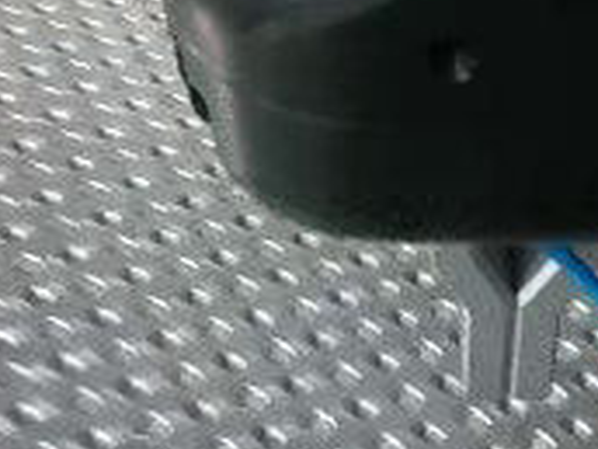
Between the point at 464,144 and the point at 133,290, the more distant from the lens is the point at 133,290.
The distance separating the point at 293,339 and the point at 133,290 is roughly 5.1 centimetres.
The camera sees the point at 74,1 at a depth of 44.9 centimetres.
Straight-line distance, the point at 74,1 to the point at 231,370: 20.5 centimetres.
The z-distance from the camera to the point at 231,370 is 30.8 centimetres.
